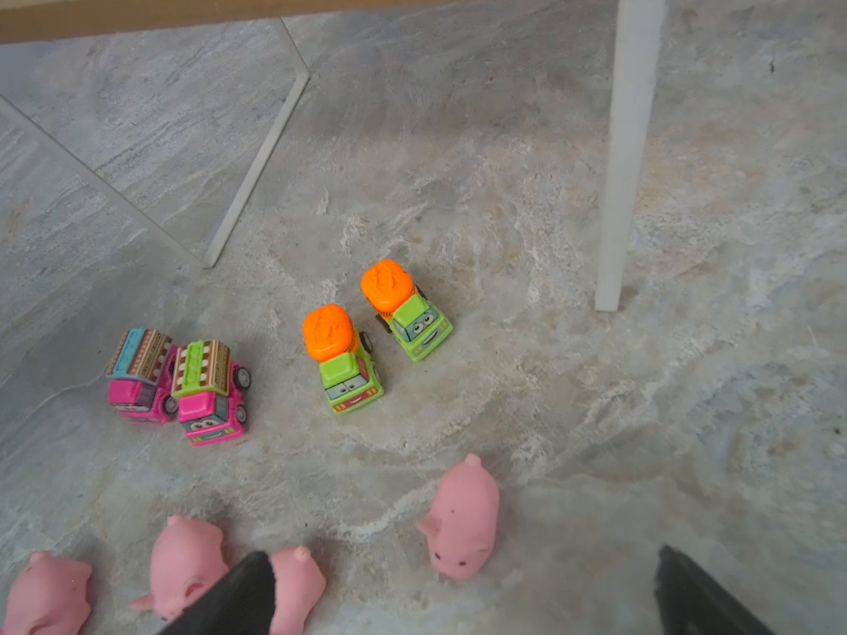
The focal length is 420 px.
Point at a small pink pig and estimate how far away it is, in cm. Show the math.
Pixel: (49, 609)
Edge pixels: (9, 591), (79, 628)
Size in pixels = √((79 − 9)² + (628 − 591)²) = 79 px
True size ≈ 3.9 cm
Depth = focal length × true size / size in pixels = 420 × 3.9 / 79 = 20.7 cm
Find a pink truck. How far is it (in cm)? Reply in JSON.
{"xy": [140, 372], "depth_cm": 24.5}
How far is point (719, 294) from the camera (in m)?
0.227
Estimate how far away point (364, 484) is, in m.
0.223
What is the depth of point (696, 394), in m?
0.208
